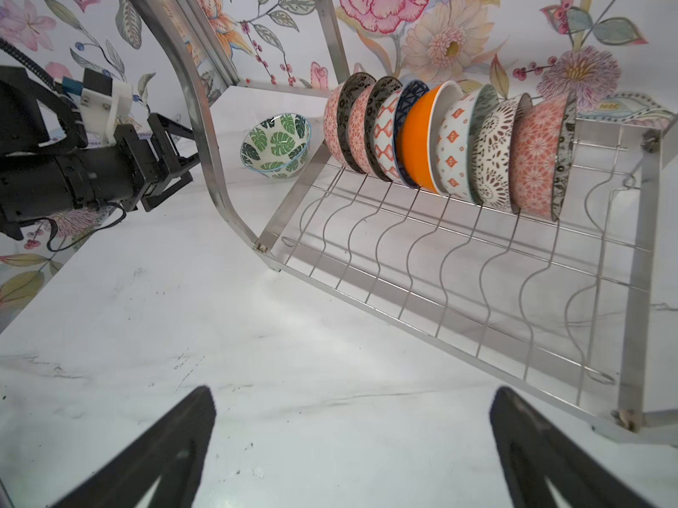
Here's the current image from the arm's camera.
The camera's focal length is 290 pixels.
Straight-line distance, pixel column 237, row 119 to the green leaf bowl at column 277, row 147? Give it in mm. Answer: 190 millimetres
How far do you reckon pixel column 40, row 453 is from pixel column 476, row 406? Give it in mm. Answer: 522 millimetres
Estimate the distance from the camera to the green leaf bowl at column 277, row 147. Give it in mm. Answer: 504 millimetres
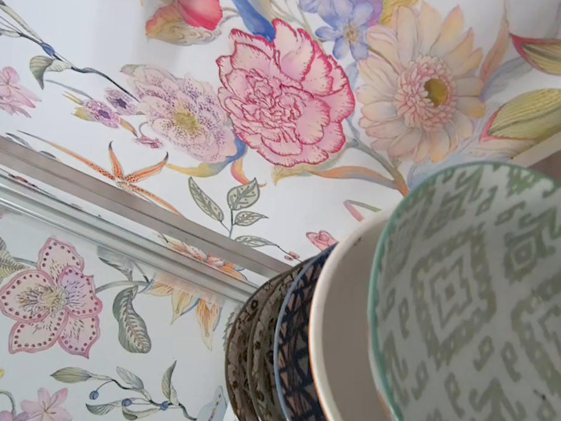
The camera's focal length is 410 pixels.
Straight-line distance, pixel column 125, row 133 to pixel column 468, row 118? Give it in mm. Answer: 376 millimetres
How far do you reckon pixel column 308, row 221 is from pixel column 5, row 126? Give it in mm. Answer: 390 millimetres
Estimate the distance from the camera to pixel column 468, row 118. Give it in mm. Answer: 314 millimetres
